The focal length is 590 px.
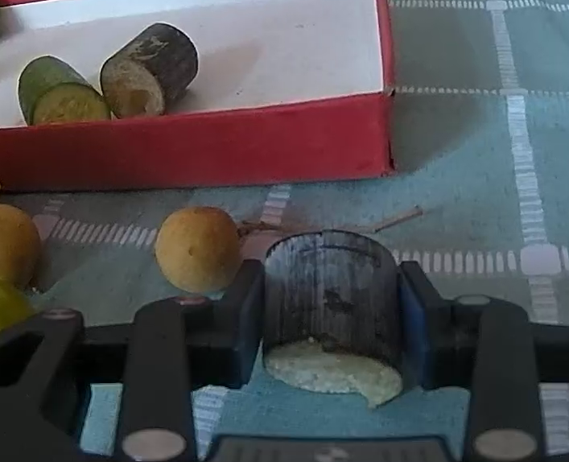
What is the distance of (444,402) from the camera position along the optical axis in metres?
0.147

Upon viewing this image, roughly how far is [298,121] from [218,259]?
0.180 ft

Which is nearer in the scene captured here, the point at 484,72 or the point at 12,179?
the point at 12,179

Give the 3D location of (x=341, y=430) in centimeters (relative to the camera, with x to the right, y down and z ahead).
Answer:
(1.3, 5.0, 14.4)

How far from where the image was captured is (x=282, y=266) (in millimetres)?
134

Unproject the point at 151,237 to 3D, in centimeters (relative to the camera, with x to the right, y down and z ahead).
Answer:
(-4.7, 0.3, 21.1)

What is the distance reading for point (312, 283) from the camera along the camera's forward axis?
0.419 ft

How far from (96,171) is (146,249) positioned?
0.129 ft

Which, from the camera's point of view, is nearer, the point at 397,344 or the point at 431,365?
the point at 431,365

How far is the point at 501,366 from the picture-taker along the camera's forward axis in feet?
0.251

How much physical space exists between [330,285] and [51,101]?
0.515ft

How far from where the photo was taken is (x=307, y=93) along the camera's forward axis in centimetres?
26.2

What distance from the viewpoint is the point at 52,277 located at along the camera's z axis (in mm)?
199

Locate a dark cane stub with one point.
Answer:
[329,303]

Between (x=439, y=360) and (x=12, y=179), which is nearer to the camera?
(x=439, y=360)

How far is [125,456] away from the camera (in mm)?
61

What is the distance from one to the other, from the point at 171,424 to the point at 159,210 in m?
0.160

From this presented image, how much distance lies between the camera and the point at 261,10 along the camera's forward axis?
339 millimetres
